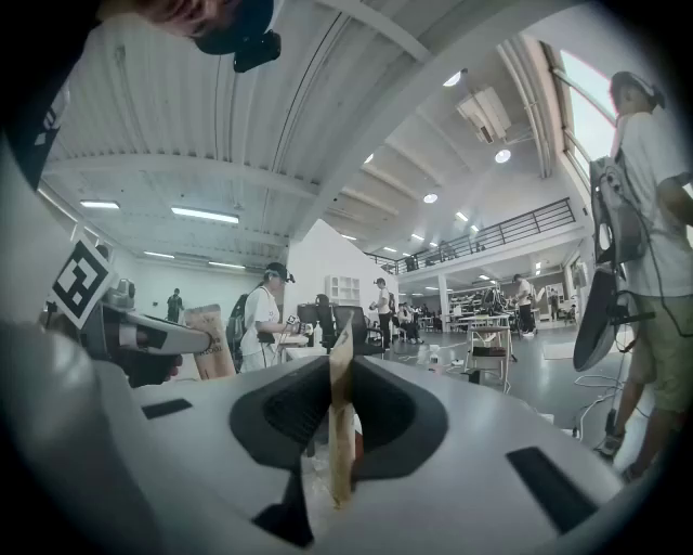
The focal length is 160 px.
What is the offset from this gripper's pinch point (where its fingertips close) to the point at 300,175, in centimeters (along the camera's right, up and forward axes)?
(-58.4, 137.4, 181.8)

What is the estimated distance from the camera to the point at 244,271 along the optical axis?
16.287 ft

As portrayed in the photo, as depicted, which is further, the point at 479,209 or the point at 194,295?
the point at 479,209

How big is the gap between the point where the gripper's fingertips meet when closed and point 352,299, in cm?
447.8

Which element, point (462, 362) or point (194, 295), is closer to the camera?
point (462, 362)

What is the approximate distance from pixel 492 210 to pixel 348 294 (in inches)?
222.93

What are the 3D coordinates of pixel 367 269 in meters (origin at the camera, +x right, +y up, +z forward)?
(0.699, 0.183, 5.083)

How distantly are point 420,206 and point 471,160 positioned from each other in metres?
2.956

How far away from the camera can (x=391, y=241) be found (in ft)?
27.334

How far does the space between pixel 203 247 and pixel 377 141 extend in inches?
208.74

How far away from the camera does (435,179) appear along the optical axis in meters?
5.321

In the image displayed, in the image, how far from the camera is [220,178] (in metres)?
1.760

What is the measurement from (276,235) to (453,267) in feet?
18.962

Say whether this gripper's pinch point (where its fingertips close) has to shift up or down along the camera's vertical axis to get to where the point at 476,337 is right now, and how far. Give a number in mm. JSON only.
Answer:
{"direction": "down", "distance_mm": 631}

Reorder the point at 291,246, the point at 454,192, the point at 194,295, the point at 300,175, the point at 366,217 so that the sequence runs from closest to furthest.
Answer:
the point at 300,175 < the point at 291,246 < the point at 194,295 < the point at 454,192 < the point at 366,217

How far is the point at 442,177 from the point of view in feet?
16.939

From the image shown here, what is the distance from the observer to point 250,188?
2.063 metres

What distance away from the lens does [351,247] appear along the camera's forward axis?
196.01 inches

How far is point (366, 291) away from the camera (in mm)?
4839

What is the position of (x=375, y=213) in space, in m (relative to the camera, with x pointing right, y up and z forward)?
(1.458, 3.034, 7.624)

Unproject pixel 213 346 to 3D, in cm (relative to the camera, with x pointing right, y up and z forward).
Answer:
(-16.0, -8.7, 15.9)

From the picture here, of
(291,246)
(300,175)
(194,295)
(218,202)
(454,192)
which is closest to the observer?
(300,175)

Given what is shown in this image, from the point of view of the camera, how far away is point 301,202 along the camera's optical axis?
2.467 m

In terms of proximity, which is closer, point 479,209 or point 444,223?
point 479,209

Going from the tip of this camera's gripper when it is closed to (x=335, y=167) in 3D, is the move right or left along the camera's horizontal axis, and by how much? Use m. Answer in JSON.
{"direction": "left", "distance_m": 0.107}

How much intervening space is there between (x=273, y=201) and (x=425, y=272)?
598.8cm

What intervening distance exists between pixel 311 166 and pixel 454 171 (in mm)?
5881
